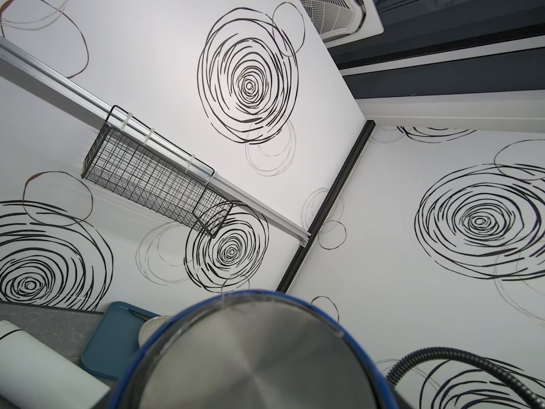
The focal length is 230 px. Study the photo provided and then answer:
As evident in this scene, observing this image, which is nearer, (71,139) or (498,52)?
(71,139)

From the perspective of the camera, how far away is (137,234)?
22.76 inches

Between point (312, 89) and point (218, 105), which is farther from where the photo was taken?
point (312, 89)

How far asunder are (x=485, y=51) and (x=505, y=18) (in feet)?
0.49

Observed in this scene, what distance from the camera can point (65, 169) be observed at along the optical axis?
17.84 inches

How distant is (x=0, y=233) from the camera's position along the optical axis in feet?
1.35

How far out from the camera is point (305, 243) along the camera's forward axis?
0.96 metres

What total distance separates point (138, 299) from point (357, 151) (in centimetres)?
94.3

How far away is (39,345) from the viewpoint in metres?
0.32

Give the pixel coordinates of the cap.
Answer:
[257, 361]

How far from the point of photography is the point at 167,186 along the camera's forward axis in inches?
22.60

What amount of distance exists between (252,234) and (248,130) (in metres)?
0.33

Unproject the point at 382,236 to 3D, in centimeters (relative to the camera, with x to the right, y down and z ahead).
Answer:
(37.1, 10.4, 81.7)

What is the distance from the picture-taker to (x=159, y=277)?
64.4 centimetres

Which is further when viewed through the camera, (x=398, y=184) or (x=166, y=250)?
(x=398, y=184)

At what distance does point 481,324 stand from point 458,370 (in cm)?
11.7

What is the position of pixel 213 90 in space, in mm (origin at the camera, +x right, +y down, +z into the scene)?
(-155, -277, 584)

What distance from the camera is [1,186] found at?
39.8cm
